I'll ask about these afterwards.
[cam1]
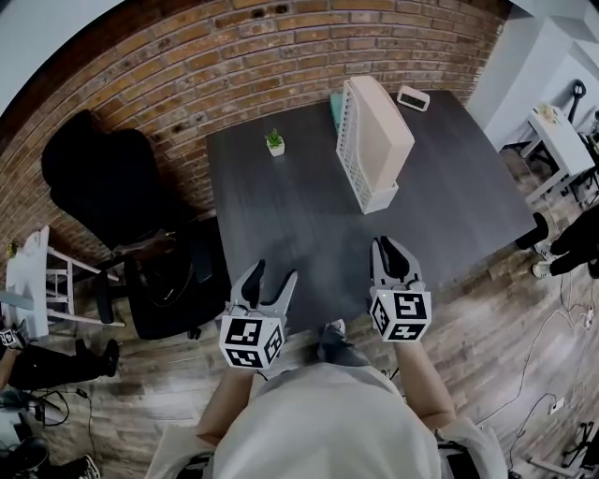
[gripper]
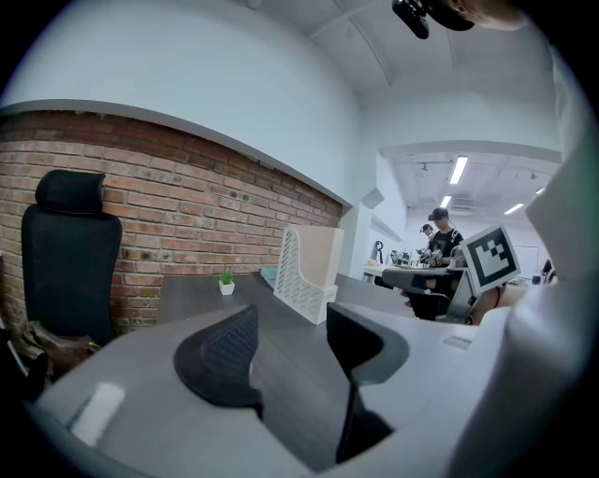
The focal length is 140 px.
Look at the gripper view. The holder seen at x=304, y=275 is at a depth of 49 centimetres.
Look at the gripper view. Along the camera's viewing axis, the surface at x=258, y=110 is 57 centimetres out.
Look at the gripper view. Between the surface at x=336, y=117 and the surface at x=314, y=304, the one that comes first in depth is the surface at x=314, y=304.
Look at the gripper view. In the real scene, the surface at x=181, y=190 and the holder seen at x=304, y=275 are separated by 65 centimetres, point to point.
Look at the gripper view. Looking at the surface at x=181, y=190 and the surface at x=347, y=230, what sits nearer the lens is the surface at x=181, y=190.
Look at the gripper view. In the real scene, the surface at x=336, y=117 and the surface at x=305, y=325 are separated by 156 centimetres, point to point.
